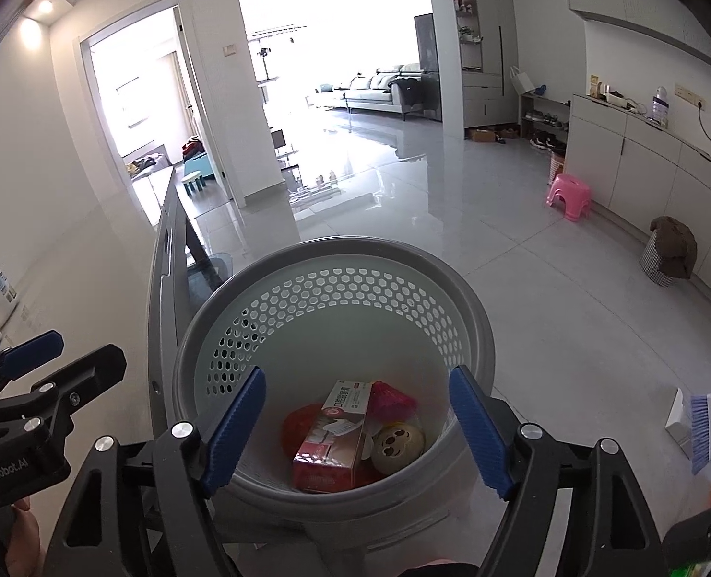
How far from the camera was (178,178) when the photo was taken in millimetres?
3349

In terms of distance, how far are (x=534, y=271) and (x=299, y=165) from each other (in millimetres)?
2482

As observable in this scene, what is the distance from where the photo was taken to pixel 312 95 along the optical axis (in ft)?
17.678

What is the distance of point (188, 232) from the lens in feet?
3.115

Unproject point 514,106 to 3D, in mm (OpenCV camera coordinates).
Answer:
(2078, -2431, 2924)

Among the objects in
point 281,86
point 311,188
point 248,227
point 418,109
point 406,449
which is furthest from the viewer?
point 281,86

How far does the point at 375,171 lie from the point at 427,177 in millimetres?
473

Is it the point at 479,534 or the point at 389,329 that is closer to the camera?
the point at 389,329

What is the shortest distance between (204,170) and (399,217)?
2.605 metres

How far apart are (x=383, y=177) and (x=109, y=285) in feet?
7.399

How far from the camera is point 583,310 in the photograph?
1.028 meters

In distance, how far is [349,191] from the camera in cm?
217.7

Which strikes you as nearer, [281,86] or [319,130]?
[319,130]

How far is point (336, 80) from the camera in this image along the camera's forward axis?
519.3 centimetres

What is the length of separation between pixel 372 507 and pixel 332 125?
15.872 feet

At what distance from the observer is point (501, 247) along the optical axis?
1.425m

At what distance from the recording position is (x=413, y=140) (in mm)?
3025

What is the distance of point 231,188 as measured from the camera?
85.70 inches

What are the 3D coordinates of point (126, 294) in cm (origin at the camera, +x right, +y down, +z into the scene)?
(-27.8, 0.4, 27.9)

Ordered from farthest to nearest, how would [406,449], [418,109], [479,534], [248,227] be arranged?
[418,109]
[248,227]
[479,534]
[406,449]

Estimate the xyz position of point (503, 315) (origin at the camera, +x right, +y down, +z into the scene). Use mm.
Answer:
(604, 106, 1099)

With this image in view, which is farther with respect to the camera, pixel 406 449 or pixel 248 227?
pixel 248 227

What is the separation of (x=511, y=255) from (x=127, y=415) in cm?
157.3
